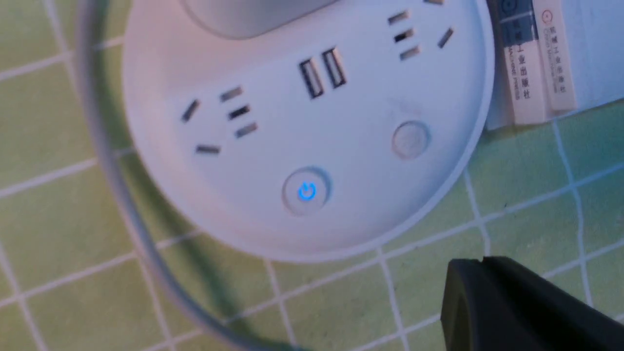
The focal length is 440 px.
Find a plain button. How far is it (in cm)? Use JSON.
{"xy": [411, 139], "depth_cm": 17.1}
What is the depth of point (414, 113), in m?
0.170
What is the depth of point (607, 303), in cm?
23.7
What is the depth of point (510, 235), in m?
0.219
